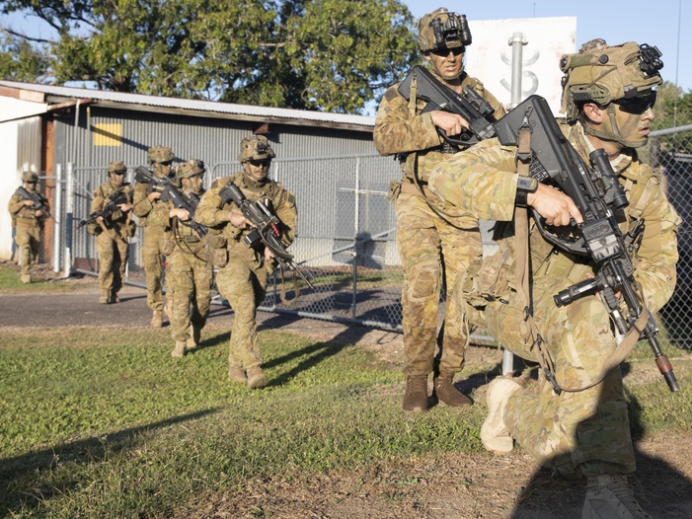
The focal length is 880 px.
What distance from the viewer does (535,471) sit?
14.9 feet

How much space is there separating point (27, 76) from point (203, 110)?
16166 millimetres

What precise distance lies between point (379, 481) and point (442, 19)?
3.04 metres

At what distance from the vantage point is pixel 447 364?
6125 millimetres

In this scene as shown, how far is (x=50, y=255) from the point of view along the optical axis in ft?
70.1

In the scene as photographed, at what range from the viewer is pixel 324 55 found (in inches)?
1249

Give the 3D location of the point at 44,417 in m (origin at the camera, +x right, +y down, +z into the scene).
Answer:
(-2.11, 1.11, 6.22)

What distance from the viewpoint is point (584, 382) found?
366 cm

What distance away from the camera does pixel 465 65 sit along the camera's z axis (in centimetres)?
689

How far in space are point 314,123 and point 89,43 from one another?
1455 cm

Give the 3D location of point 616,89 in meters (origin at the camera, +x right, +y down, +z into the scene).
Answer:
(1.17, -0.74, 3.77)

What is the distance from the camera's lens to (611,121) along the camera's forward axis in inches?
152

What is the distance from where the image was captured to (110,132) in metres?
20.4

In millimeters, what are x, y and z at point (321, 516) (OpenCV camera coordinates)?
(-109, 1134, 3857)

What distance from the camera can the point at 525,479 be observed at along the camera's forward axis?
175 inches

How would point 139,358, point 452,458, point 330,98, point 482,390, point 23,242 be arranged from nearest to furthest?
point 452,458
point 482,390
point 139,358
point 23,242
point 330,98

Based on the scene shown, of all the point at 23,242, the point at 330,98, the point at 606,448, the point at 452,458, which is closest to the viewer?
the point at 606,448

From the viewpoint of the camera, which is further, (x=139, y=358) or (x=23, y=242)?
(x=23, y=242)

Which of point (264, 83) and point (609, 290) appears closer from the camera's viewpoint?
point (609, 290)

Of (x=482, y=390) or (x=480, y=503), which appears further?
(x=482, y=390)

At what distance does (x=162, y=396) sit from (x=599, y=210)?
445 centimetres

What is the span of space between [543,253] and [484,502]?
1.21m

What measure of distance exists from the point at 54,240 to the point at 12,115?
466cm
